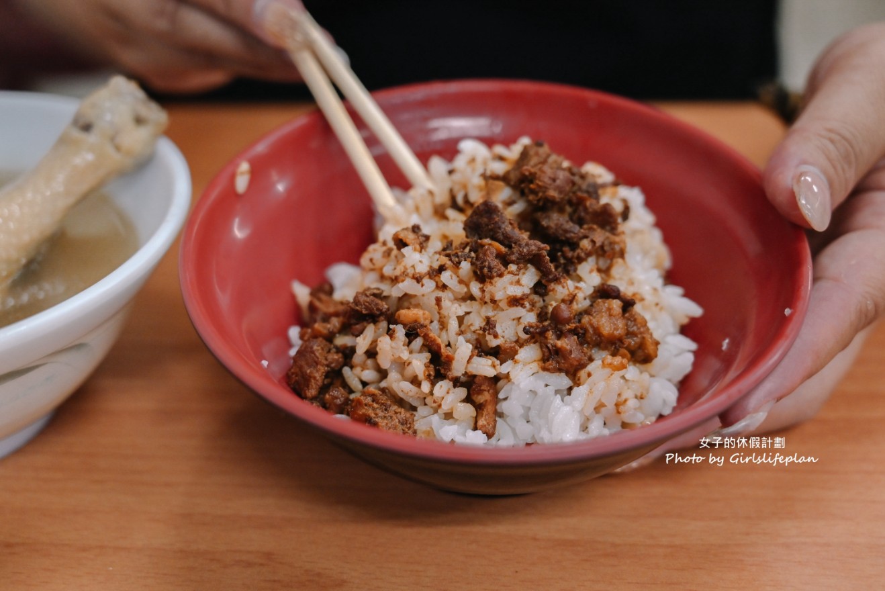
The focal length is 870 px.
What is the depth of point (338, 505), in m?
0.185
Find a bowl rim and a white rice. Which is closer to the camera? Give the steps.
Bowl rim: at (467, 450), depth ~ 14.7 cm
White rice: at (484, 301), depth ~ 18.5 cm
Depths: 14.7 < 18.5
Answer: bowl rim
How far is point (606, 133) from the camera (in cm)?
23.1
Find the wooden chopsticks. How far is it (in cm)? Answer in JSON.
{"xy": [329, 102], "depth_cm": 22.1}
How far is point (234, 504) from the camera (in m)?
0.185
